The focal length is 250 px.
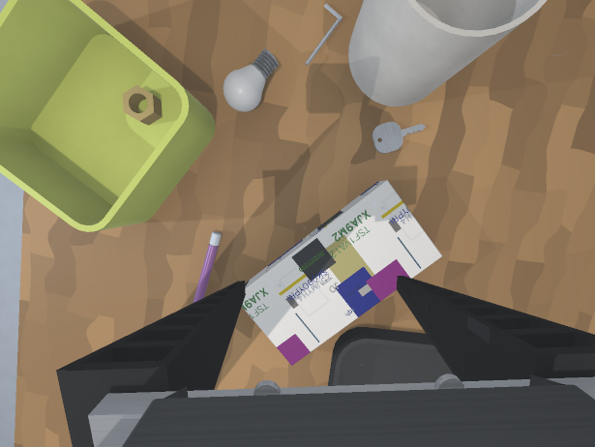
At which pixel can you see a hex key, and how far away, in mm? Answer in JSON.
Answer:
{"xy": [328, 33], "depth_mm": 224}

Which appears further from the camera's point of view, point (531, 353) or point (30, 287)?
point (30, 287)

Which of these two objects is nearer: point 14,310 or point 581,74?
point 581,74

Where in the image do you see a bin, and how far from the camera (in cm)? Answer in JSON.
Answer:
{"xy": [82, 116], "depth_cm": 23.2}

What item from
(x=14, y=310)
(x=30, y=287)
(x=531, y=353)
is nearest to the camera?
(x=531, y=353)

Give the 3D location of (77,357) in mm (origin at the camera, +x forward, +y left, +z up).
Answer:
(263, 225, -137)

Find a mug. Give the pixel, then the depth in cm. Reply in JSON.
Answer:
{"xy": [426, 46], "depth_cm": 14.5}

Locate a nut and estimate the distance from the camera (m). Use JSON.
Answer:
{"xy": [134, 102], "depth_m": 0.225}

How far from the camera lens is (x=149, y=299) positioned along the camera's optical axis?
25.5 cm

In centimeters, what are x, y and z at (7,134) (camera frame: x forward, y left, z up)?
(21.6, 24.3, 7.5)

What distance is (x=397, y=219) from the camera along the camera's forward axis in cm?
21.6

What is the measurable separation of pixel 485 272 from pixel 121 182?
363 mm

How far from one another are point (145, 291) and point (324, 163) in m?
0.217

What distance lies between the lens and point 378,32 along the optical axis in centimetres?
16.2

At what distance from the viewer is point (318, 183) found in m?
0.242

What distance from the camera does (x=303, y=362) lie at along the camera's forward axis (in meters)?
0.263

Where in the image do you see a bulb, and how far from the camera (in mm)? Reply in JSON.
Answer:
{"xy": [249, 82], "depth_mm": 203}

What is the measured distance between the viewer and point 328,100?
233 mm

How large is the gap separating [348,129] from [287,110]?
5.9cm

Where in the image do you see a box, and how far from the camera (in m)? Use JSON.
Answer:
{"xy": [338, 272], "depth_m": 0.222}

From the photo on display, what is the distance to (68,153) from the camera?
0.775ft

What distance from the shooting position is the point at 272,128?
0.774ft

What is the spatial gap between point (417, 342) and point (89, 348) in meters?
0.327
